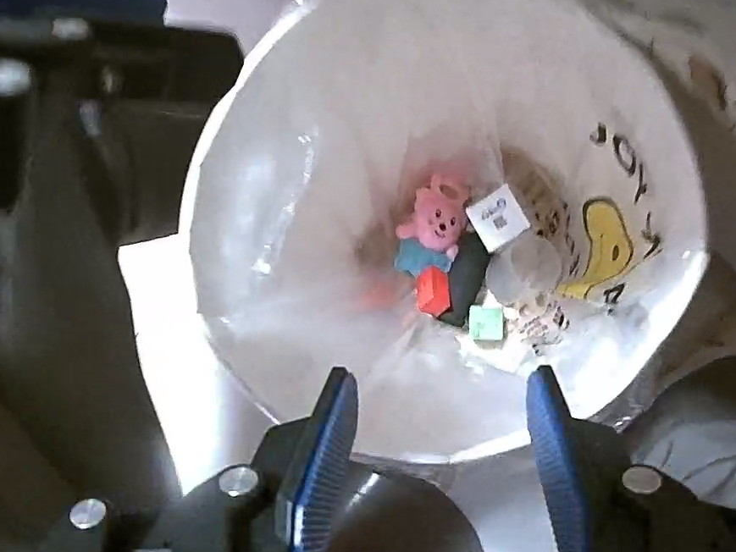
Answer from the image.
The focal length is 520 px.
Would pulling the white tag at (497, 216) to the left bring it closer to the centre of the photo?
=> yes
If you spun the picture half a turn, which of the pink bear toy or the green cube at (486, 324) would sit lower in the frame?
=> the pink bear toy
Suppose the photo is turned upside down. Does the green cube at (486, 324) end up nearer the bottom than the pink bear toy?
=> no
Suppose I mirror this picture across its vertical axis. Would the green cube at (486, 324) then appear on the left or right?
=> left
